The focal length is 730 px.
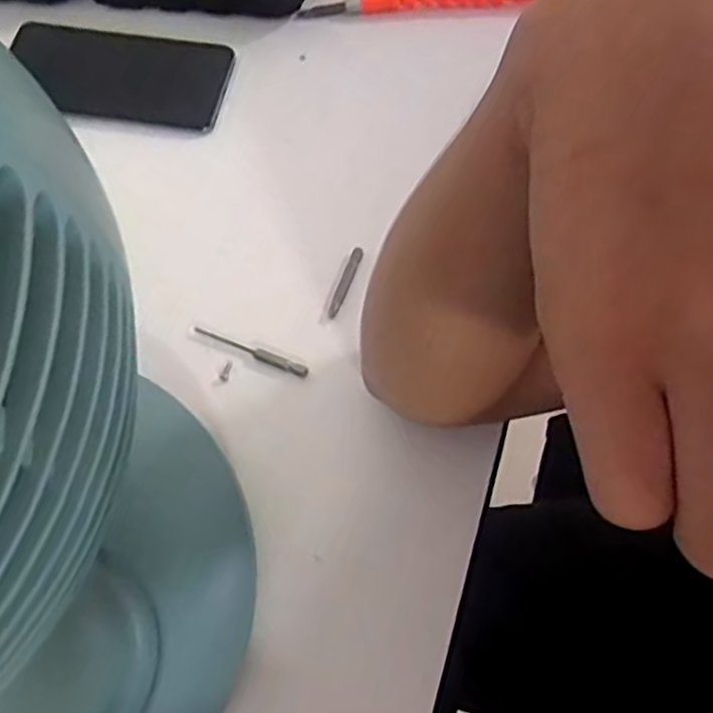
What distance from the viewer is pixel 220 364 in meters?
0.433

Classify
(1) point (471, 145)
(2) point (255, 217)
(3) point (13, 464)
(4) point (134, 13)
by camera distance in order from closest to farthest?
(3) point (13, 464)
(1) point (471, 145)
(2) point (255, 217)
(4) point (134, 13)

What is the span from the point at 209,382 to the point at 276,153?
0.170 metres

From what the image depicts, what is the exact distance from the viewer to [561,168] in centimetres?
14.9

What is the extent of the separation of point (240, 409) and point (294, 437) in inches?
1.40

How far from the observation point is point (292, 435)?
420mm

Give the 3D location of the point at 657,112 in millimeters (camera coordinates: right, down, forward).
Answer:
(56, -45, 137)

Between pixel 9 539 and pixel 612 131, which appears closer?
pixel 612 131

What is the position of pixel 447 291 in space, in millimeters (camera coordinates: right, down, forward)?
(31, -22, 250)

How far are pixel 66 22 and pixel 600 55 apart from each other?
49.4cm

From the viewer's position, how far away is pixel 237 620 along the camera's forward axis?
35.1 centimetres

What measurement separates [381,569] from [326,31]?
14.62 inches

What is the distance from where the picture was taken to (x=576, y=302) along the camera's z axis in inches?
5.72

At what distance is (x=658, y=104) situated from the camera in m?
0.137

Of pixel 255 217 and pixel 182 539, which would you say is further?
pixel 255 217

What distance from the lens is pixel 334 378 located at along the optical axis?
1.400 feet

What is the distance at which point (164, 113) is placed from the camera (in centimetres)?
65.4

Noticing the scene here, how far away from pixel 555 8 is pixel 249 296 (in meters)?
0.317

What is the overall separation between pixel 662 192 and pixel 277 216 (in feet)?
1.205

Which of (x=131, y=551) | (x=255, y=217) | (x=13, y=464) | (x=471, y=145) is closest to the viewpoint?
(x=13, y=464)

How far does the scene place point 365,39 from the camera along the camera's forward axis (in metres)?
0.526

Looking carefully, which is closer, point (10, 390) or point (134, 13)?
point (10, 390)

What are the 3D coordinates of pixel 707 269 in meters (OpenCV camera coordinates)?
(0.061, -0.015, 0.127)
